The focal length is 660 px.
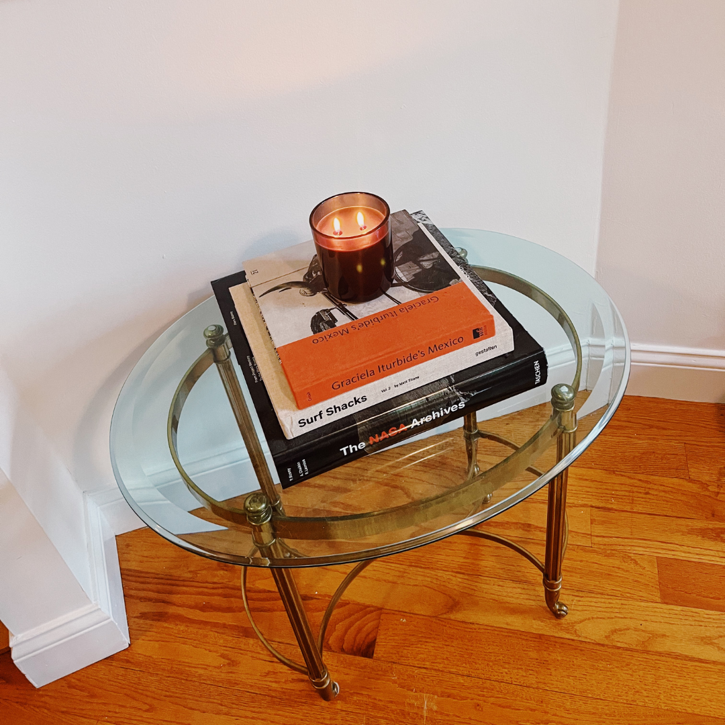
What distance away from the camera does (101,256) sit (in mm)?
886

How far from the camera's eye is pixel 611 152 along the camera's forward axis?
3.34 feet

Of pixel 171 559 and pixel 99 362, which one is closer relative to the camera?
pixel 99 362

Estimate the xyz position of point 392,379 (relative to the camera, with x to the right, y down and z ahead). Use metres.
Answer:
(0.03, 0.02, 0.65)

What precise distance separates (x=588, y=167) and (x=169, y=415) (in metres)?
0.72

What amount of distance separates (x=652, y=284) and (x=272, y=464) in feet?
2.56

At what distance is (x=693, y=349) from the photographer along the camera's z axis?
1216mm

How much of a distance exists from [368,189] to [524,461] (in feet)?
1.47

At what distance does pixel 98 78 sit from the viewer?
75cm

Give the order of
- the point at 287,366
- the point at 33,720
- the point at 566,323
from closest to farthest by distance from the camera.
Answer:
the point at 287,366, the point at 566,323, the point at 33,720

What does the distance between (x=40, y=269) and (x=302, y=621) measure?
566mm

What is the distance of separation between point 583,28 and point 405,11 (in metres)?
0.26

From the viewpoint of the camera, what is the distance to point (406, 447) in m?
0.76

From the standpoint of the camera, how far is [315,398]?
64 centimetres

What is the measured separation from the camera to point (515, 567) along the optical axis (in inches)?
42.6

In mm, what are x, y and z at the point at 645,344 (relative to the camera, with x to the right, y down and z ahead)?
(530, -35, 1241)

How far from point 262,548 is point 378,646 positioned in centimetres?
43

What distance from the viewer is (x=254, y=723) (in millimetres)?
955

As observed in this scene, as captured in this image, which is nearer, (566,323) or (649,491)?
(566,323)

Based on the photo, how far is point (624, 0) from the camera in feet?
2.90

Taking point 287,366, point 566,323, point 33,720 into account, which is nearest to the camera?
point 287,366

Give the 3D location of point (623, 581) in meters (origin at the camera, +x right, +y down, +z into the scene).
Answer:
(0.41, 0.34, 1.04)

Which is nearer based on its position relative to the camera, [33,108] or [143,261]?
[33,108]
